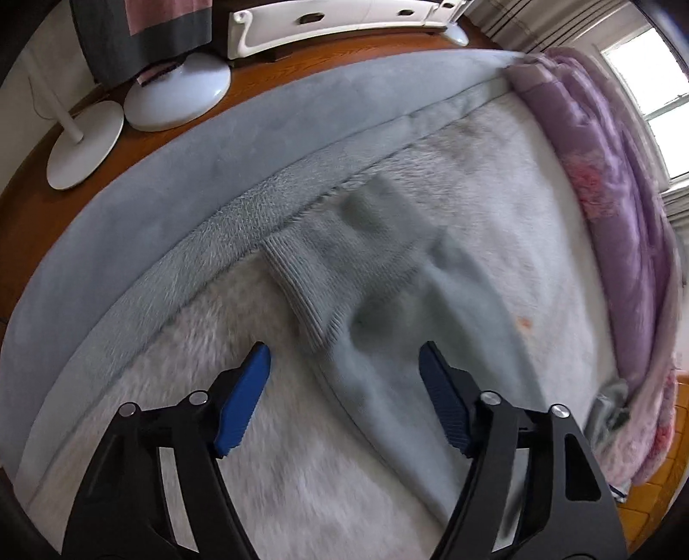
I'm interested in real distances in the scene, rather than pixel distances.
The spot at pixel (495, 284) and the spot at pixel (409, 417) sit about 13cm from each other.
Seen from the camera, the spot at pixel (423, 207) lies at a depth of 18cm.
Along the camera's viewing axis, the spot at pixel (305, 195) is 15cm out.
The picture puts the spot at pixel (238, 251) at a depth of 13cm.
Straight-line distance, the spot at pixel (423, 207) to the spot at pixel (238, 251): 13cm.
